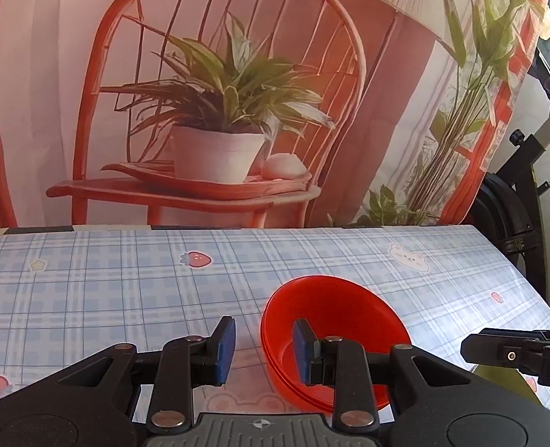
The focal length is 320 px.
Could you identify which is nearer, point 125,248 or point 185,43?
point 125,248

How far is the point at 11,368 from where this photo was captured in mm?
158

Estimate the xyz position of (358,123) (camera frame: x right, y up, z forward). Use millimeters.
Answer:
(145, 175, 530)

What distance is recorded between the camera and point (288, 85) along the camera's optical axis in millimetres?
432

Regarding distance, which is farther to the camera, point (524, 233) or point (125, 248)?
point (524, 233)

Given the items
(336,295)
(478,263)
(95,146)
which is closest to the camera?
(336,295)

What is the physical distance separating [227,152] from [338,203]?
0.278m

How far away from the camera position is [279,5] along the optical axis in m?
0.349

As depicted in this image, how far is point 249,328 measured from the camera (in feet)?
0.867

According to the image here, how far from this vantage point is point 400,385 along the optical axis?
0.247ft

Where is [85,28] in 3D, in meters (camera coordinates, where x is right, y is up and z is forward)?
(-0.218, 0.237, 0.278)

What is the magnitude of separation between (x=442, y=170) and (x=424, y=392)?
2.423ft

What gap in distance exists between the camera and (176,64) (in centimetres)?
35.7

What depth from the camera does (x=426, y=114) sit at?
0.566 meters

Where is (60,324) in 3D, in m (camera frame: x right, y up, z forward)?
(-0.172, -0.078, 0.206)

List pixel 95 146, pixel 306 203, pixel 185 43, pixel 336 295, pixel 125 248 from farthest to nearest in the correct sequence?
pixel 306 203
pixel 95 146
pixel 185 43
pixel 125 248
pixel 336 295

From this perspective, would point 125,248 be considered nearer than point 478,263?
Yes

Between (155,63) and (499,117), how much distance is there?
30.62 inches

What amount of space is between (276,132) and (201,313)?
315 mm

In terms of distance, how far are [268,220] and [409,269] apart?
10.69 inches

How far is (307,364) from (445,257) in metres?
0.449

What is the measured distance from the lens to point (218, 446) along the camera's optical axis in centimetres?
4.8

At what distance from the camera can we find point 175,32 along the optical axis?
329 mm
